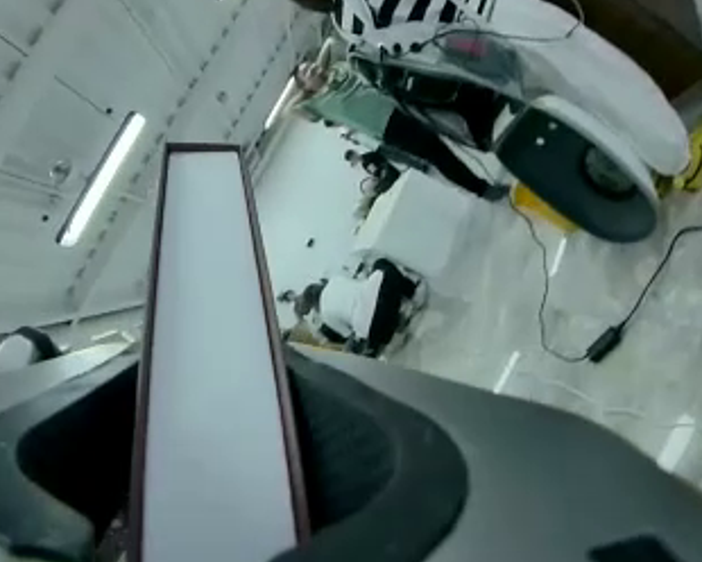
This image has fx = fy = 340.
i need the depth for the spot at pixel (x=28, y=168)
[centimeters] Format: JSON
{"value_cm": 148.1}
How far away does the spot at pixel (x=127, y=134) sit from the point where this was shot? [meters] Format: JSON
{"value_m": 1.900}
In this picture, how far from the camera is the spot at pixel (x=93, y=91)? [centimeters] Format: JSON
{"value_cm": 165.4}
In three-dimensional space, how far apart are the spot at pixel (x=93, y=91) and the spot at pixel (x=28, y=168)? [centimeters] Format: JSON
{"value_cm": 74.7}
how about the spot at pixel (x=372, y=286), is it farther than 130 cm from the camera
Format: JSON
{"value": true}
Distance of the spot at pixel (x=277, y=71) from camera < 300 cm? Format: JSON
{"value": false}
